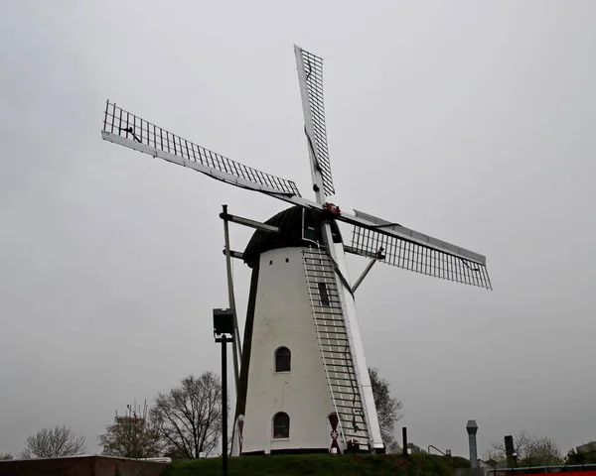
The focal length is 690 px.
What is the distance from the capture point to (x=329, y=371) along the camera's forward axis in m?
20.2

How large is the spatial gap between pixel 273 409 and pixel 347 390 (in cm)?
240

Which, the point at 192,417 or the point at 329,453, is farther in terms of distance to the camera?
the point at 192,417

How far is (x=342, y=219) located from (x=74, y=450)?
27.1 meters

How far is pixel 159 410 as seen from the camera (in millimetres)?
46094

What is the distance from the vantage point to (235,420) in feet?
72.0

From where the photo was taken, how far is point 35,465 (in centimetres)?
1416

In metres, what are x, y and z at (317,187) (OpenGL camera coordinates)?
(0.68, 1.75, -23.98)

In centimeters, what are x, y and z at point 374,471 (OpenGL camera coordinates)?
(202, -615, -1808)

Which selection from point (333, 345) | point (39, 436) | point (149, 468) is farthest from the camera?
point (39, 436)

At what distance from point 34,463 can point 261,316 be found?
9.52 meters

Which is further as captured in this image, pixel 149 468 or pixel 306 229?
pixel 306 229

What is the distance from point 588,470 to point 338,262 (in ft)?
30.7

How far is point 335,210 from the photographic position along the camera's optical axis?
23000 mm

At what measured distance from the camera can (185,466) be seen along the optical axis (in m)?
17.9

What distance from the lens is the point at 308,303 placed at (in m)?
21.9

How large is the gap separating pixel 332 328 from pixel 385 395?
3212 cm

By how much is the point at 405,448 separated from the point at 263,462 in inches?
167

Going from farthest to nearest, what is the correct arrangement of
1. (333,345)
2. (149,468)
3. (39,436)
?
1. (39,436)
2. (333,345)
3. (149,468)

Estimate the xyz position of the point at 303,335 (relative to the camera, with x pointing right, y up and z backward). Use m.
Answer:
(0.17, -3.06, -21.53)

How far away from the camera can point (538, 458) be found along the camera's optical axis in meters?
34.5

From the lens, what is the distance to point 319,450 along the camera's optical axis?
20.0 metres

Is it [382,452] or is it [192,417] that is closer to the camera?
[382,452]
